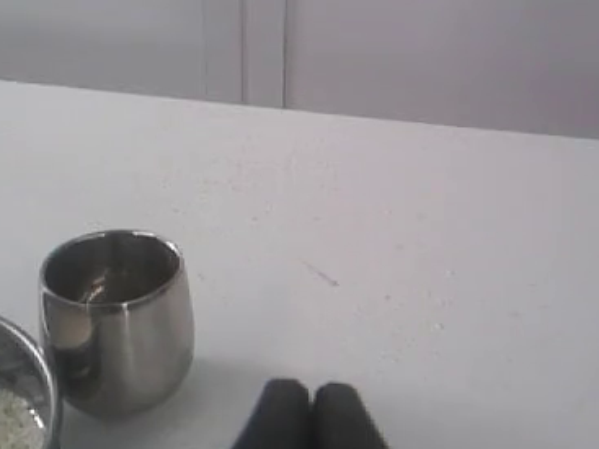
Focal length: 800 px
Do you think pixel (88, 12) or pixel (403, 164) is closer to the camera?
pixel (403, 164)
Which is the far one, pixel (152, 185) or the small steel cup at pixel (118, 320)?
pixel (152, 185)
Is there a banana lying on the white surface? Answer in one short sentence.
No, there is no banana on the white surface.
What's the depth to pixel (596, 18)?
0.982 metres
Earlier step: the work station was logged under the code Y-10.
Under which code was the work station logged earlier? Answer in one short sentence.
The work station was logged under the code Y-10.
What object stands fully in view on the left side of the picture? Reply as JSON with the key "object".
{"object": "metal cup"}
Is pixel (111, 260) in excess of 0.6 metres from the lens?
no
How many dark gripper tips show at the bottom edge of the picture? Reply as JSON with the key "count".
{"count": 2}
